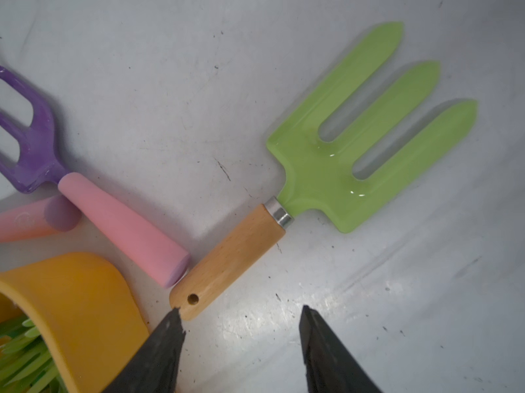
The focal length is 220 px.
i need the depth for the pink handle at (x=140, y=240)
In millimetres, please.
I'd say 139 millimetres.

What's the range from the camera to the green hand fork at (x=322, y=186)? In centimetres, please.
12.6 centimetres from the camera.

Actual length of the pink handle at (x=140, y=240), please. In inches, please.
Roughly 4.2 inches at its longest.

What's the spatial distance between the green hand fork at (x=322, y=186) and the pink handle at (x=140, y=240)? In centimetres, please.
About 11.5 centimetres apart.

